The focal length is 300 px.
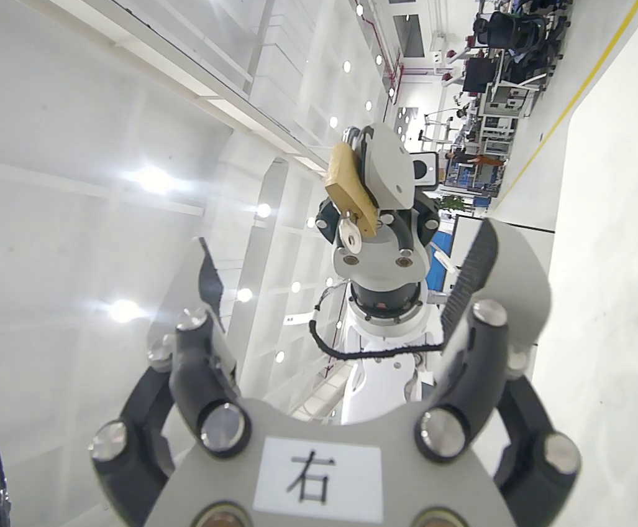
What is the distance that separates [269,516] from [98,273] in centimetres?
401.7

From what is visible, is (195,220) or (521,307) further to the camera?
(195,220)

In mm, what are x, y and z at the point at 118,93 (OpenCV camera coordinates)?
(-2126, -1787, 2822)

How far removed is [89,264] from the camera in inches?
122.69

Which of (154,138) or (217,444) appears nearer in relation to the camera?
(217,444)

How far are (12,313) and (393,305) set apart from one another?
12.127 feet

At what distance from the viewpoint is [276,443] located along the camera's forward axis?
0.071 m

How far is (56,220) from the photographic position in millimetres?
2706

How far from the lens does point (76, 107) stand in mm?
2529

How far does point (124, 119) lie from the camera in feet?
9.662

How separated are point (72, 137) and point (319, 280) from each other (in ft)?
17.877

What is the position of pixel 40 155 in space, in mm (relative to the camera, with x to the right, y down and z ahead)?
(-2490, -944, 2381)

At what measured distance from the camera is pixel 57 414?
3259 millimetres

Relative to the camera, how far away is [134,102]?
9.770ft

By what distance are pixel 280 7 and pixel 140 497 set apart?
562.0 cm

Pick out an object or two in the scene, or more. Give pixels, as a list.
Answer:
- small silver metal key (351,238)

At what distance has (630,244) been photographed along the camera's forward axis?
0.991 ft
